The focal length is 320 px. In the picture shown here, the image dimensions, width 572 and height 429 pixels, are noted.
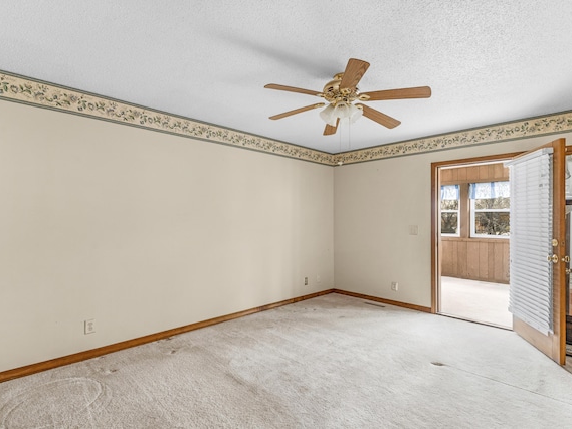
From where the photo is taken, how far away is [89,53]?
2.21 meters

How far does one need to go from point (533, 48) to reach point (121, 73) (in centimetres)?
301

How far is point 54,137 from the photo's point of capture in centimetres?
272

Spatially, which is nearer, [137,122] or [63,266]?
[63,266]

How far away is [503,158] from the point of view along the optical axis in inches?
151

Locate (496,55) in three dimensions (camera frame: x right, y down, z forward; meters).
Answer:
(1.47, -1.11, 2.24)

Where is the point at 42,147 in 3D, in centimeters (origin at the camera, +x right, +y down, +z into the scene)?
(-208, -58, 266)

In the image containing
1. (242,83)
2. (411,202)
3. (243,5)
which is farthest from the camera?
(411,202)

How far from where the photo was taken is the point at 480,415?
210cm

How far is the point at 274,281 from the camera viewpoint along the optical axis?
4.63m

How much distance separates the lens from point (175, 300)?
3510 millimetres

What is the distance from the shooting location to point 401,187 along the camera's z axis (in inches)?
186

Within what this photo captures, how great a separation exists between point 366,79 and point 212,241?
2.47 meters

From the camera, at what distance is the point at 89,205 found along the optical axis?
9.53ft

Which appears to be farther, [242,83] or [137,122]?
[137,122]

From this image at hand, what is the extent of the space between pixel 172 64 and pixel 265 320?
301 centimetres

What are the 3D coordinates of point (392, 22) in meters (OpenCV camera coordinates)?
(0.63, -1.13, 1.87)

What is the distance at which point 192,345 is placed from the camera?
319 cm

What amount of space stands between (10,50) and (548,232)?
4.64m

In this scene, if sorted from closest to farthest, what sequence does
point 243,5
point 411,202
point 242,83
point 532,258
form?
point 243,5 → point 242,83 → point 532,258 → point 411,202

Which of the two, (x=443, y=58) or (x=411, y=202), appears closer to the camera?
(x=443, y=58)

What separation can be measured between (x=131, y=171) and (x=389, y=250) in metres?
3.69

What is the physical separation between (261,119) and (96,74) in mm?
1704
